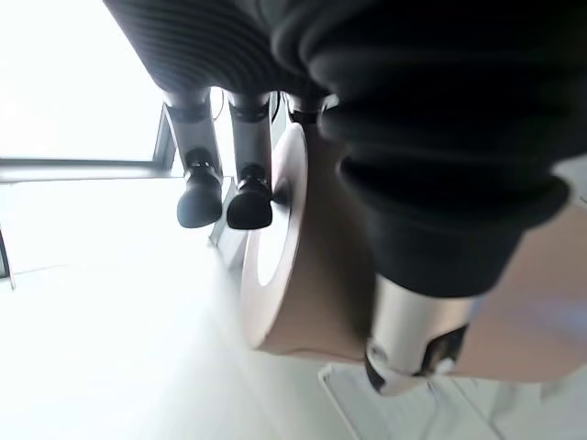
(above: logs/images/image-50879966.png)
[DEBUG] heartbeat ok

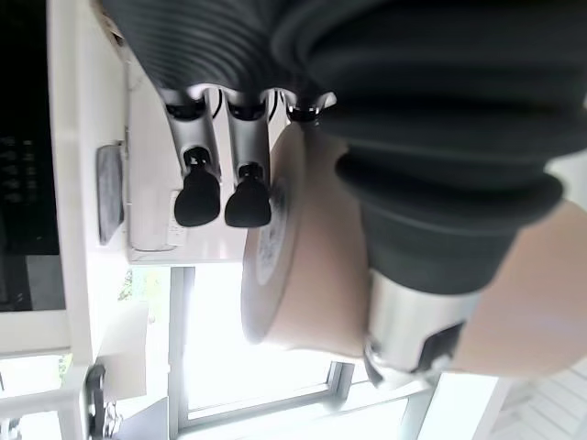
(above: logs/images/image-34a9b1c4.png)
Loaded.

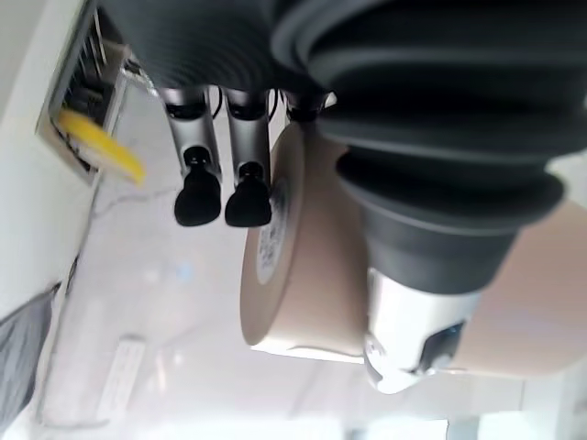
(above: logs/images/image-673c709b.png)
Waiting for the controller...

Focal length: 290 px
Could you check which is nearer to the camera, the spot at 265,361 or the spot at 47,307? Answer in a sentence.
The spot at 47,307 is nearer.
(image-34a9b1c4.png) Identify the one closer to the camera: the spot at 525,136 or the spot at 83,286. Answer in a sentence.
The spot at 525,136 is closer to the camera.
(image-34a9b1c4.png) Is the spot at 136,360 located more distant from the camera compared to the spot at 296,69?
yes
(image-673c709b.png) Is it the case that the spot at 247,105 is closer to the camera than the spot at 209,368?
yes
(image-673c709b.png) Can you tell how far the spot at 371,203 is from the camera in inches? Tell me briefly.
Approximately 2.5 in.
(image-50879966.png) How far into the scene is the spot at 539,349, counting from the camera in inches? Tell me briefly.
4.4 in or so.
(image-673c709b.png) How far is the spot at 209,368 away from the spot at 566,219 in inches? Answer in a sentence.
That's roughly 38.8 in.
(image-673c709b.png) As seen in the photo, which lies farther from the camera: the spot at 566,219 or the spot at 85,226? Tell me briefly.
The spot at 85,226.
